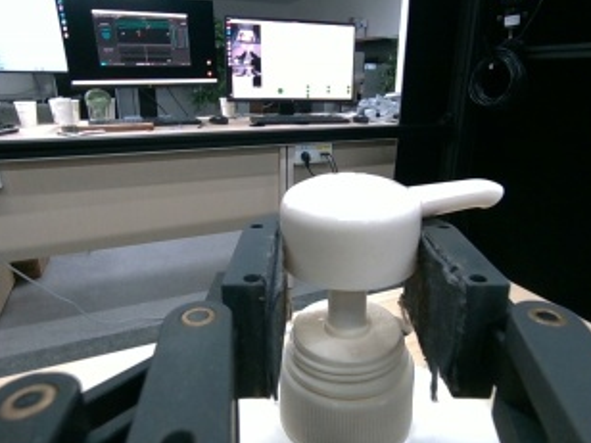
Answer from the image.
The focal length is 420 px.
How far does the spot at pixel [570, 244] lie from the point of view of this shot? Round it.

about 1.2 m

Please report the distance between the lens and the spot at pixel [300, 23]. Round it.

about 1.8 m

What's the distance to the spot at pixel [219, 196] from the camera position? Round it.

about 1.6 m

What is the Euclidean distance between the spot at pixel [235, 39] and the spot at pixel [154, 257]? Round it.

about 1.2 m

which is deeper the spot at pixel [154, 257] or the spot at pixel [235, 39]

the spot at pixel [154, 257]

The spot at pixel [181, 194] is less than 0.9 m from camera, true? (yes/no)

no

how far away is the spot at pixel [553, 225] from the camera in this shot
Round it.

about 1.2 m

